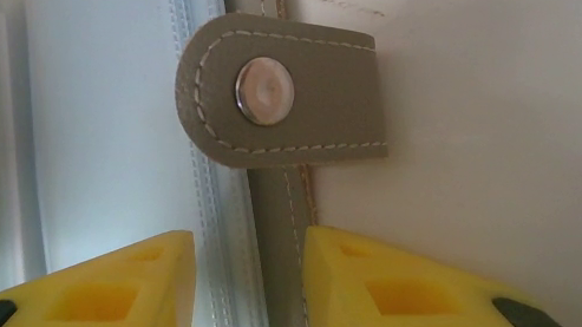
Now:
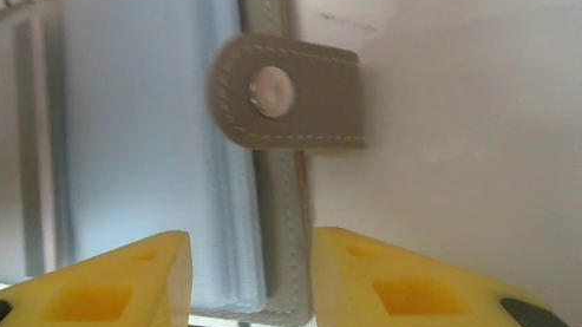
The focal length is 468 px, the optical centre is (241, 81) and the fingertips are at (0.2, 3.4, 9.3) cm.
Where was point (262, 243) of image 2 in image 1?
[263, 277]
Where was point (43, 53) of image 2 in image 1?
[5, 53]
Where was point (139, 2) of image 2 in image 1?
out of view
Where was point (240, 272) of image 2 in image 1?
[238, 309]
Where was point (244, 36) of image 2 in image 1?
[226, 17]
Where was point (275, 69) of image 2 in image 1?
[268, 60]
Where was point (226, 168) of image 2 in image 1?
[214, 187]
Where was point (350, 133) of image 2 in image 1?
[368, 140]
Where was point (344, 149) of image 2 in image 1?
[360, 160]
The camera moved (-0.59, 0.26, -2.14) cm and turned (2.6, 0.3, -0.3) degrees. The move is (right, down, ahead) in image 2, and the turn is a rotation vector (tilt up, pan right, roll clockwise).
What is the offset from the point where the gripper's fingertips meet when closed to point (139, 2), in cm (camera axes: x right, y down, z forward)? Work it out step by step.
Match in image 1: out of view, so can't triangulate
Depth ≈ 13.8 cm
Right of the camera = (x - centre x) × depth / focal length = (139 - 241) × 13.8 / 468 = -3.0 cm
Down from the camera = (y - centre y) × depth / focal length = (2 - 81) × 13.8 / 468 = -2.3 cm
Offset = (right, down, depth) - fingertips = (-3.0, -2.3, 13.8) - (0.2, 3.4, 9.3) = (-3.2, -5.7, 4.5) cm
Would closing now pinch that exact spot? no
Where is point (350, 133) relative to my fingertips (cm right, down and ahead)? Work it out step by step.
Match in image 1: (368, 140)
Lens distortion: small
Without the rotation = (368, 140) rotated by (-2.6, -0.3, 0.3) degrees = (366, 162)
Shift in y = 162 - 133 = 29 px
Pixels from centre = 162 - 81 = 81 px
Depth = (focal length × move down - pixels from centre × move ahead) / shift = (468 × 0.26 - 81 × (-2.14)) / 29 = (121.68 - (-173.34)) / 29 = 295.02 / 29 = 10.2 cm
Right of the camera = (x - centre x) × depth / focal length = (350 - 241) × 10.2 / 468 = 2.4 cm
Down from the camera = (y - centre y) × depth / focal length = (133 - 81) × 10.2 / 468 = 1.1 cm
Offset = (right, down, depth) - fingertips = (2.4, 1.1, 10.2) - (0.2, 3.4, 9.3) = (2.2, -2.3, 0.9) cm
Would closing now pinch that exact spot? no
